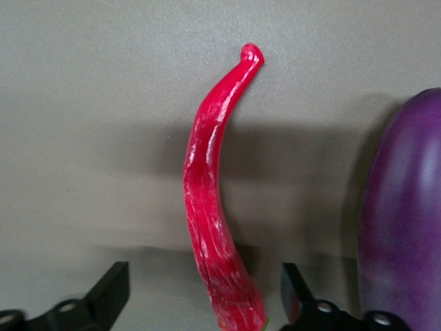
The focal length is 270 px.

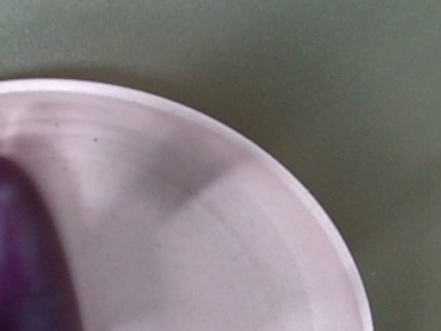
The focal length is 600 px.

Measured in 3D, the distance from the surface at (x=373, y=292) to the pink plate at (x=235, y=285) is 1.9 in.
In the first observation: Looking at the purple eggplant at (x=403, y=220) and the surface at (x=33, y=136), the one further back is the surface at (x=33, y=136).
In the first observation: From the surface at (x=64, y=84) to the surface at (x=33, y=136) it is 1.4 in.
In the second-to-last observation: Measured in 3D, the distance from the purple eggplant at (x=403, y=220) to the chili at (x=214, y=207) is 3.5 in.
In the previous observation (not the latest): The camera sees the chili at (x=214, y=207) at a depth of 5.6 in.
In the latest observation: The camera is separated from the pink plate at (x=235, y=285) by 7.7 in.
